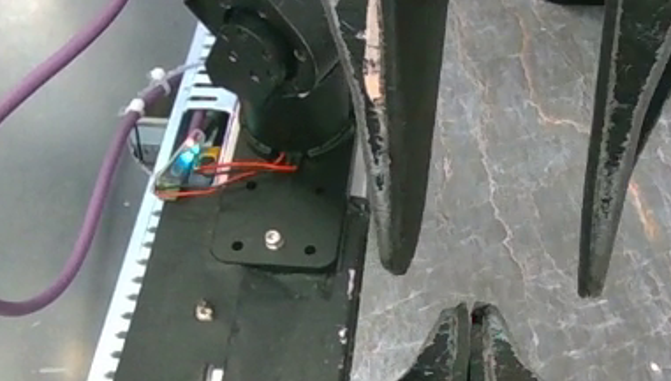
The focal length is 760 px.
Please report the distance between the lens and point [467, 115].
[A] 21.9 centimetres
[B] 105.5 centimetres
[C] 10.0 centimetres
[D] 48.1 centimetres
[D]
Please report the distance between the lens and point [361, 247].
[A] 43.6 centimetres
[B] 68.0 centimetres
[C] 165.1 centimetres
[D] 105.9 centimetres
[A]
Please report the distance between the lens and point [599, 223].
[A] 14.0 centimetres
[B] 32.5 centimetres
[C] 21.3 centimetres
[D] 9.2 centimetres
[A]
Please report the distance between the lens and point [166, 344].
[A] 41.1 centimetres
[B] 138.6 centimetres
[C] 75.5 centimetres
[A]
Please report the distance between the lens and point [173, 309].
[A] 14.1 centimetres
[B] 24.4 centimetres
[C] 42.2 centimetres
[C]
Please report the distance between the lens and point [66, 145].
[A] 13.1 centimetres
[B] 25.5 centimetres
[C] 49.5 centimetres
[C]
